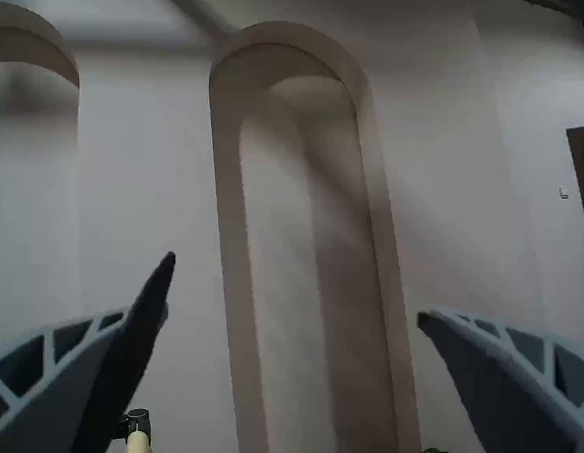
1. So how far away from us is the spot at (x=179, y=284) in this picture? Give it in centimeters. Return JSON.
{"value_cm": 140}
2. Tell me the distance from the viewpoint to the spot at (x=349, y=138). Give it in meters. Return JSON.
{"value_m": 1.97}
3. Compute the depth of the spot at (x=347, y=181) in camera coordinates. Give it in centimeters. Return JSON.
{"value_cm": 192}
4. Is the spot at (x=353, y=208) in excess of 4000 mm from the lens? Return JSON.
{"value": false}
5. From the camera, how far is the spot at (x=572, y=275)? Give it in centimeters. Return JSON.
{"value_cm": 246}
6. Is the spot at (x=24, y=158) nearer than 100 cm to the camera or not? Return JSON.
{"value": false}
